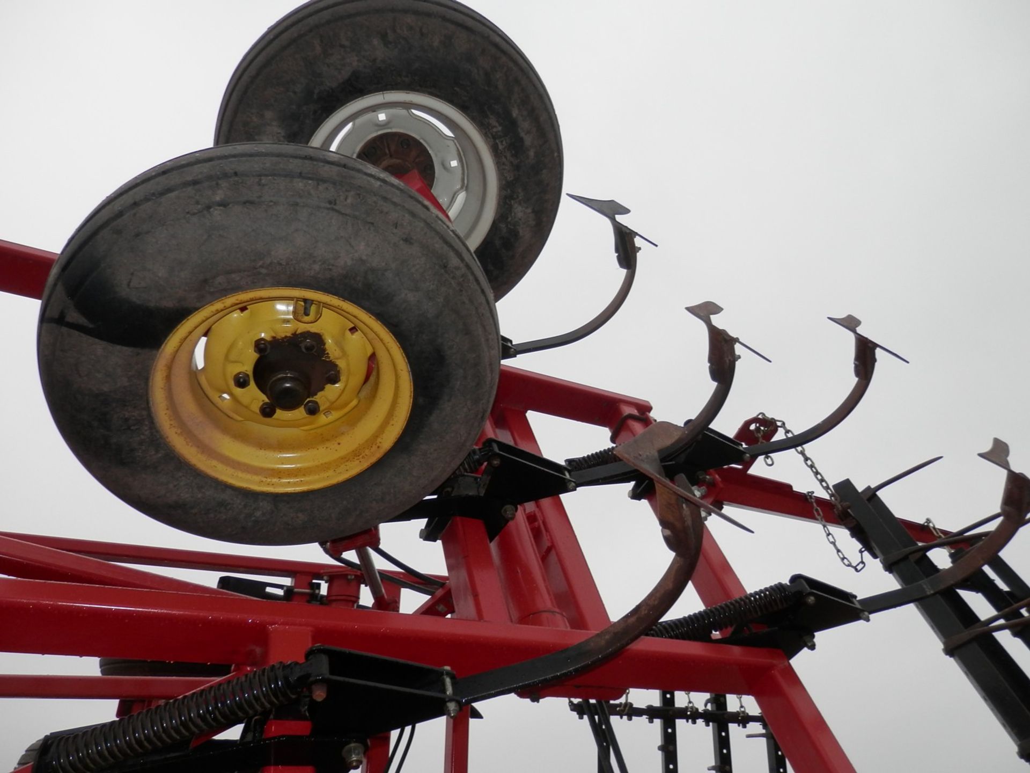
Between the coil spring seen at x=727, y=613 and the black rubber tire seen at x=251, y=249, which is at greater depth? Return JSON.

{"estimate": "coil spring"}

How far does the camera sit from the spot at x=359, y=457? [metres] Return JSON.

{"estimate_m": 1.74}

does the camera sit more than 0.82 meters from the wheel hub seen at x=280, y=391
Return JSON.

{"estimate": true}

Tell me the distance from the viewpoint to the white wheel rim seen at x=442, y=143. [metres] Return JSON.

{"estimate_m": 2.30}

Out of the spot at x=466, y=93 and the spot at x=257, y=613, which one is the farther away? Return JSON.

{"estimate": "spot at x=466, y=93"}

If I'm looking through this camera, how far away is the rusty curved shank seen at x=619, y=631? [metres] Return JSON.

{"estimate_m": 1.59}

